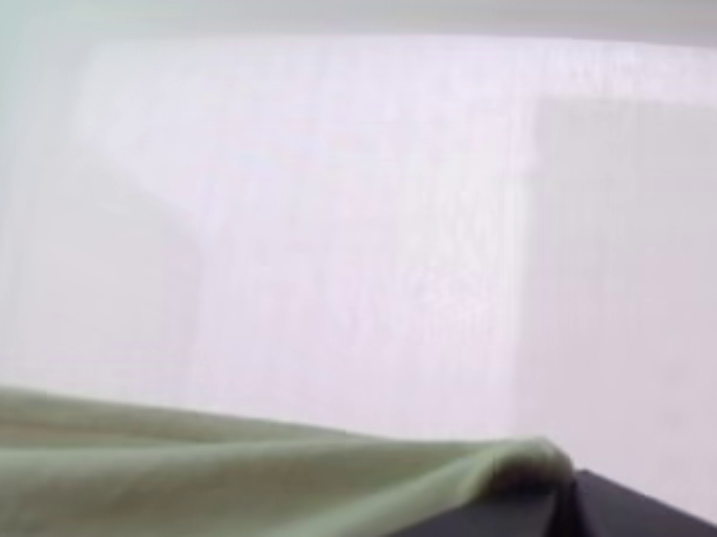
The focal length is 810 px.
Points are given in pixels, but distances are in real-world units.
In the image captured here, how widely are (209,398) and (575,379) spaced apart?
357mm

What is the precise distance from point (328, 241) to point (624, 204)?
29.4cm

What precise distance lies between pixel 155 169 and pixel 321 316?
26.1 centimetres

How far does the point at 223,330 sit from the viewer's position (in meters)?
0.80

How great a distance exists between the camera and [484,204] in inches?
30.62

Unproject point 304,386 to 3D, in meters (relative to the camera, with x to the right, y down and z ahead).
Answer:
(-0.053, 0.111, 0.766)

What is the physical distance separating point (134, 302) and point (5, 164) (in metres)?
0.28

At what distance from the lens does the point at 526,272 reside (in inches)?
29.52

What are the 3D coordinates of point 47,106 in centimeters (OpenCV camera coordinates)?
(-39.4, -19.5, 93.3)

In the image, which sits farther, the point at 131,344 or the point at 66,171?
the point at 66,171

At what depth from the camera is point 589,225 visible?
0.75m

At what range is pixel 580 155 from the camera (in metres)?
0.77

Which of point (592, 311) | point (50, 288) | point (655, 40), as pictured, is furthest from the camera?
point (50, 288)

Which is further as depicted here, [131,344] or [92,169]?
[92,169]

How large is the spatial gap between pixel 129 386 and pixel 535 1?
0.59 m

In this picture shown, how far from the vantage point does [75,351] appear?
831mm

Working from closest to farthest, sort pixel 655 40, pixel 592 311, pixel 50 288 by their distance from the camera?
1. pixel 592 311
2. pixel 655 40
3. pixel 50 288

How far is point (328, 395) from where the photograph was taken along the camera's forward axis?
0.76 metres

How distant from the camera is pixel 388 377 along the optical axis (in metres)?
0.75

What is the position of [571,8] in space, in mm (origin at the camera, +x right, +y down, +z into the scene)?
(221, -286, 822)

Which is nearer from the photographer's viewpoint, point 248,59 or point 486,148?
point 486,148

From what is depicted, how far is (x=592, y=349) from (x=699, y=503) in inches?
6.92

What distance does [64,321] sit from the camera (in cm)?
84.5
